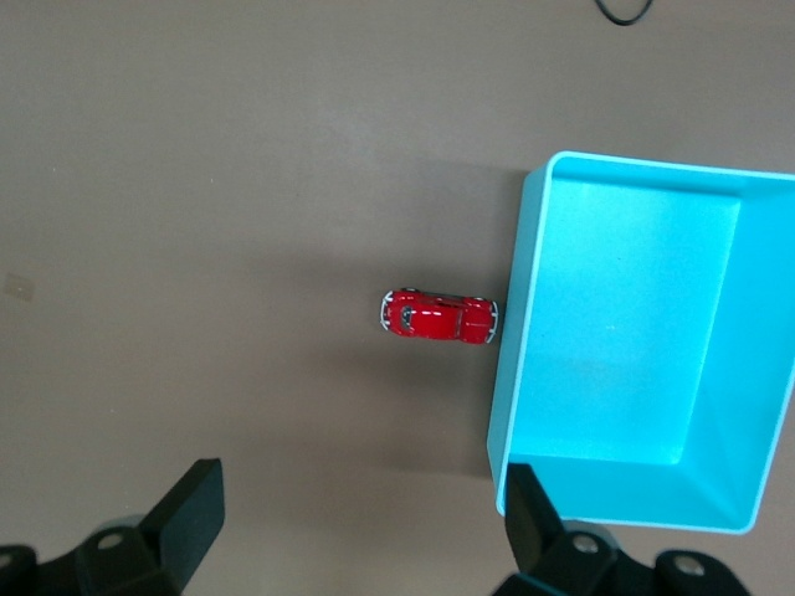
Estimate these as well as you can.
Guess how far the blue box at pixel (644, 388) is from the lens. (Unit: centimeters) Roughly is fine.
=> 52cm
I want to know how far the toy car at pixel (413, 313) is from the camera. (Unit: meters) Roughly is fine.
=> 0.46m
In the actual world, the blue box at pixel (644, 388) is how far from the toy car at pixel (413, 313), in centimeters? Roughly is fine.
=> 27cm
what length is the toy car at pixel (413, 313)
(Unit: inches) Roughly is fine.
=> 5in
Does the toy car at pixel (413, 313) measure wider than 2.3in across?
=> no
